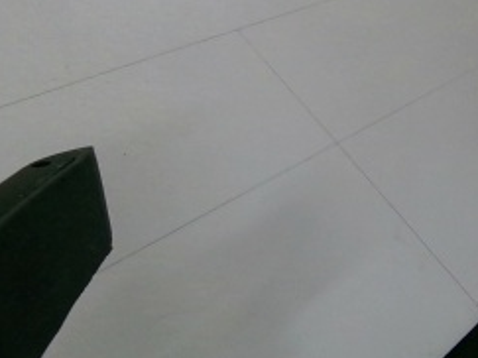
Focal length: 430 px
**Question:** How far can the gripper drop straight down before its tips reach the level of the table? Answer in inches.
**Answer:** Approx. 3.2 inches

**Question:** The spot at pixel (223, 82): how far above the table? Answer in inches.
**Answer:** Approx. 0.0 inches

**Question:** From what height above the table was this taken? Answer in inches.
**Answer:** Approx. 6.7 inches

